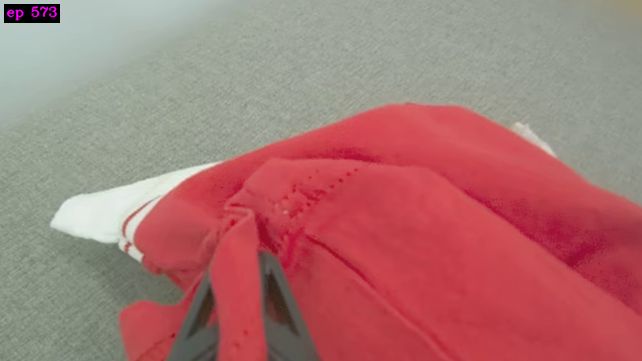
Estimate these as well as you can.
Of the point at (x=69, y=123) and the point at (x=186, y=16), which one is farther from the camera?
The point at (x=186, y=16), I'd say.
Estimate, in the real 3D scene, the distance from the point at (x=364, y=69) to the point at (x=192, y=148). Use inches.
About 5.7 inches.
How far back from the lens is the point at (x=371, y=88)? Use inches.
That's 12.5 inches.
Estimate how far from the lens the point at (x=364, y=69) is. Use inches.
It's 13.1 inches away.
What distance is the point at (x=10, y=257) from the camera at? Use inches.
It's roughly 6.6 inches from the lens.
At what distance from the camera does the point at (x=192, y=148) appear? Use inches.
9.4 inches, roughly.
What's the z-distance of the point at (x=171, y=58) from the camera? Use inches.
Depth: 11.9 inches.
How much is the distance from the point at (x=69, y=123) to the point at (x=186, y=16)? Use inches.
Looks like 11.0 inches.
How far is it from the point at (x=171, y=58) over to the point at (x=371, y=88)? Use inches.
5.3 inches or so.
